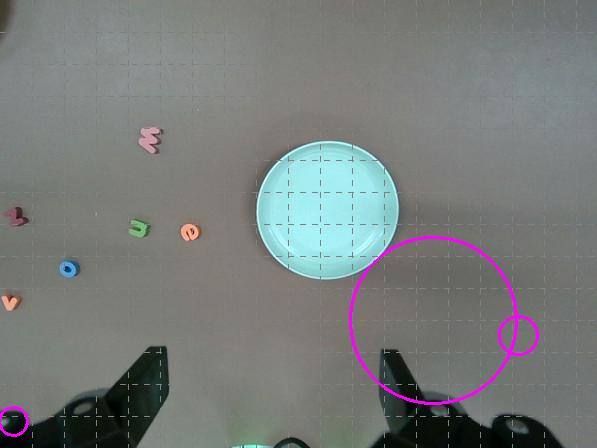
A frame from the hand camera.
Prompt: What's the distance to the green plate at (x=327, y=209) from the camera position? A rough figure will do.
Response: 52 cm

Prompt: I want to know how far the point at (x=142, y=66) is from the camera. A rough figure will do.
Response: 47 cm

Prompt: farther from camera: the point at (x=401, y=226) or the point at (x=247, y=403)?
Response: the point at (x=247, y=403)

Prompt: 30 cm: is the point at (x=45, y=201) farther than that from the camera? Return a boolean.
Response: true

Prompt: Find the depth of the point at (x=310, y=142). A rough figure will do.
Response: 50 cm

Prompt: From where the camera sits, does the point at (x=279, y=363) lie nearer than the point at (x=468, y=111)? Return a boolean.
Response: false

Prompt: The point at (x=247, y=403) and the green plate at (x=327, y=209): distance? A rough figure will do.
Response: 38 cm

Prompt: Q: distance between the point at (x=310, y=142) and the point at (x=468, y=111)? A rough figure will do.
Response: 22 cm

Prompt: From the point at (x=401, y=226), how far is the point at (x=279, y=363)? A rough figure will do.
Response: 30 cm

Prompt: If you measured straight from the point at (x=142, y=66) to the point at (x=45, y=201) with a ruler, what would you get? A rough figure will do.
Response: 24 cm

